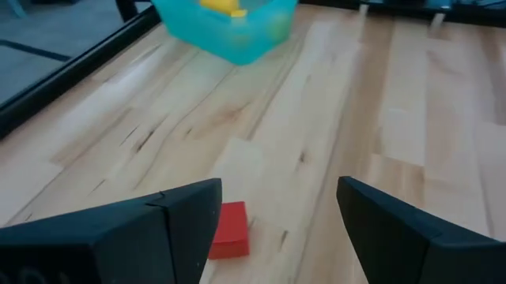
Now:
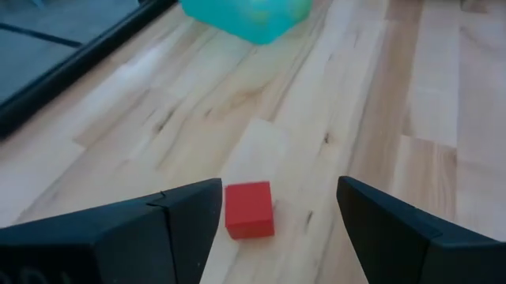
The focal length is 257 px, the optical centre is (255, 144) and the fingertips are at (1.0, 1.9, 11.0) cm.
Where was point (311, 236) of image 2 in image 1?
[285, 254]
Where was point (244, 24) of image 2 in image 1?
[226, 45]
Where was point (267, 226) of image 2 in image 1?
[242, 245]
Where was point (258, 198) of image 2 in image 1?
[234, 218]
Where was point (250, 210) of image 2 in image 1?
[225, 230]
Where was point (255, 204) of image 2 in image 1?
[231, 224]
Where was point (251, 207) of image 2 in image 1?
[227, 227]
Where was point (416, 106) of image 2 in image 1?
[387, 126]
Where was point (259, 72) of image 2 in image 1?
[239, 92]
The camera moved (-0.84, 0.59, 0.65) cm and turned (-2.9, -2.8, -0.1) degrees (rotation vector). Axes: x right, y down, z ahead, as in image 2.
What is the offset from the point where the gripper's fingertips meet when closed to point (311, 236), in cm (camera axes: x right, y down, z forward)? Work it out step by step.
In image 1: (285, 254)
Lens distortion: small
With the camera's turn undone = (285, 254) rotated by (2.9, 2.8, 0.1) degrees = (297, 240)
Parallax in x = 297 − 311 = -14 px
Pixels from centre = 297 − 255 = 42 px
Depth = (focal length × move right − pixels from centre × move ahead) ÷ parallax = (257 × (-0.84) − 42 × 0.65) ÷ (-14) = (-215.88 − 27.3) ÷ (-14) = -243.18 ÷ (-14) = 17.4 cm
Right of the camera = (x − centre x) × depth ÷ focal length = (311 − 255) × 17.4 ÷ 257 = 3.8 cm
Down from the camera = (y − centre y) × depth ÷ focal length = (236 − 144) × 17.4 ÷ 257 = 6.2 cm
From the fingertips = (right, down, depth) − fingertips = (3.8, 6.2, 17.4) − (1.0, 1.9, 11.0) = (2.8, 4.3, 6.4) cm
Between the fingers? no
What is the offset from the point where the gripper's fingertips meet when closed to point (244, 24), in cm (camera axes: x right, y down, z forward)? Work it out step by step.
In image 1: (226, 45)
Lens distortion: small
With the camera's turn undone = (226, 45) rotated by (2.9, 2.8, 0.1) degrees = (238, 30)
Parallax in x = 238 − 244 = -6 px, too small to triangulate
Estimated depth ≈ 31.2 cm
Right of the camera = (x − centre x) × depth ÷ focal length = (244 − 255) × 31.2 ÷ 257 = -1.3 cm
Down from the camera = (y − centre y) × depth ÷ focal length = (24 − 144) × 31.2 ÷ 257 = -14.6 cm
From the fingertips = (right, down, depth) − fingertips = (-1.3, -14.6, 31.2) − (1.0, 1.9, 11.0) = (-2.3, -16.5, 20.2) cm
Between the fingers? no
